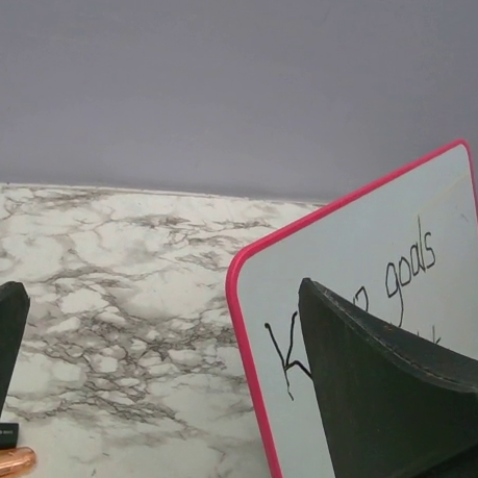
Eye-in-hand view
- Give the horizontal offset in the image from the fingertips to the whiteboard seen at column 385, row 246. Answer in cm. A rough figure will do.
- Right: 18 centimeters
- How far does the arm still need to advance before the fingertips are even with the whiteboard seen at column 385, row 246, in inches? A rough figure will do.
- About 6 inches
